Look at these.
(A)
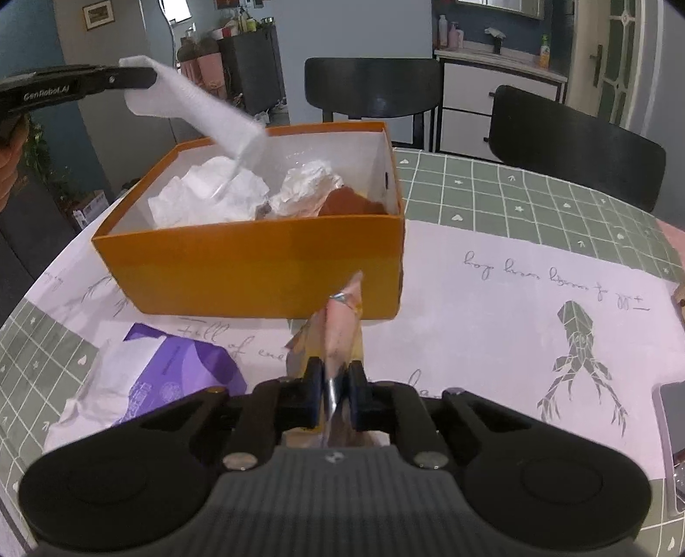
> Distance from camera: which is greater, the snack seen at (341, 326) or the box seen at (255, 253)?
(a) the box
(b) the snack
(a)
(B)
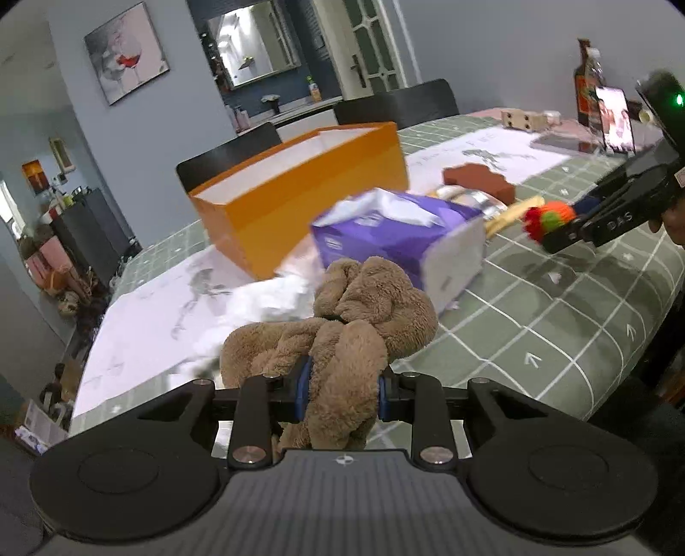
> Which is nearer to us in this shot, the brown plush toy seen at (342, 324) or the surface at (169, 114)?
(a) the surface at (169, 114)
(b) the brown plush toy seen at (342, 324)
(b)
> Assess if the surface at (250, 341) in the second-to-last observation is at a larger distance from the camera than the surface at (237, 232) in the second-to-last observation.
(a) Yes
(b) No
(a)
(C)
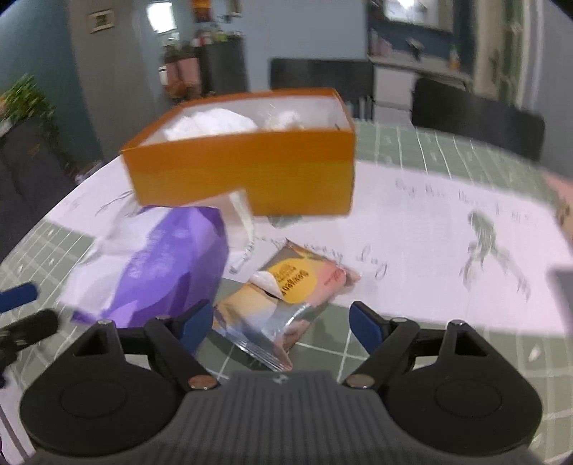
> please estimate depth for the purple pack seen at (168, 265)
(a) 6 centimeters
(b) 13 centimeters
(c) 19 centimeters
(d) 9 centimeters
(c)
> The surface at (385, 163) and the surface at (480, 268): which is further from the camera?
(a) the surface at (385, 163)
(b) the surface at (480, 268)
(a)
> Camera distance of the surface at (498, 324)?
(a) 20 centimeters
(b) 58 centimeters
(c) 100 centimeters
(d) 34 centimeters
(a)
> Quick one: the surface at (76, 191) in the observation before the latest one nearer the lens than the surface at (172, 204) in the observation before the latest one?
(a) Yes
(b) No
(b)
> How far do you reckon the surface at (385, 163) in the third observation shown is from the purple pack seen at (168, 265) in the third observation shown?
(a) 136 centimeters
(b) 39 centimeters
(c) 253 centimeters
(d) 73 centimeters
(b)
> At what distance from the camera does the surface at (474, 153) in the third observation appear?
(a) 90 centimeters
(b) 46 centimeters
(b)
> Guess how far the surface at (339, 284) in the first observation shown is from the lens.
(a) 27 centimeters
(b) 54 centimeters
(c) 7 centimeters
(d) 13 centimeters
(a)
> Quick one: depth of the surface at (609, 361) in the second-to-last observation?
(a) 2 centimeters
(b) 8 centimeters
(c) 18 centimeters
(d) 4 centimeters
(c)
